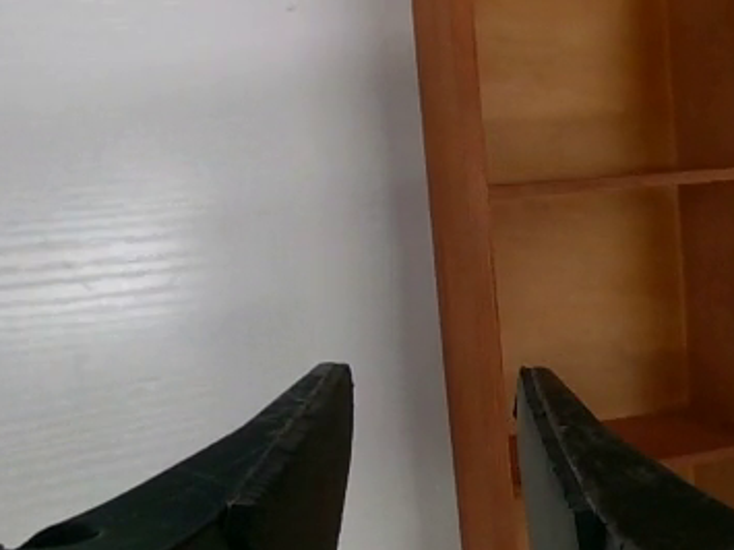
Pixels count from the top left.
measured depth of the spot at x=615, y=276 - 0.27m.
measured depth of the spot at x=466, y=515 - 0.26m.
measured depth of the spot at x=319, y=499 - 0.12m.
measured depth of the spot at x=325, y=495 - 0.12m.
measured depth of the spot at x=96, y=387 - 0.25m.
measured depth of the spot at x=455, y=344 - 0.23m.
